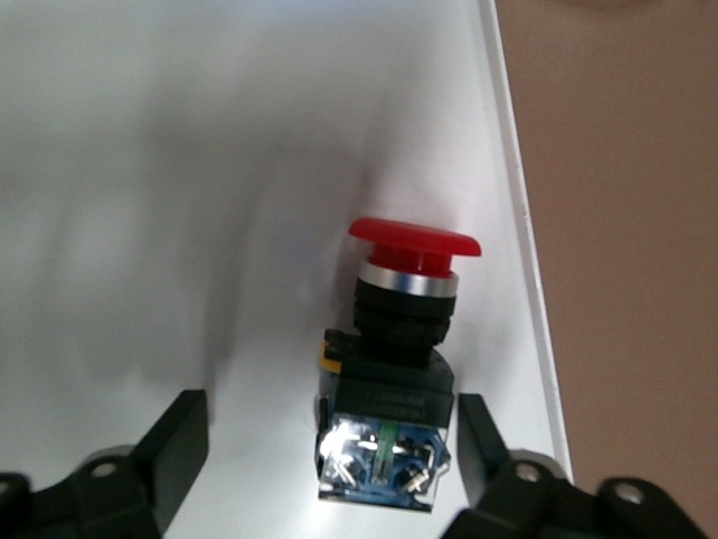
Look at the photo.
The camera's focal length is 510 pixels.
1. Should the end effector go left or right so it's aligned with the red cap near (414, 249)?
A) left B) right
B) right
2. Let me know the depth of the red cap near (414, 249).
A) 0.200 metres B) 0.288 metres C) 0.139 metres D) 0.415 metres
C) 0.139 metres
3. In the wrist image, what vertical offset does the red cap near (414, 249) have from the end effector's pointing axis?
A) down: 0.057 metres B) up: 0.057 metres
B) up: 0.057 metres
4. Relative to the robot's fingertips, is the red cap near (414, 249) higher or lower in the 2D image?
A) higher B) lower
A) higher
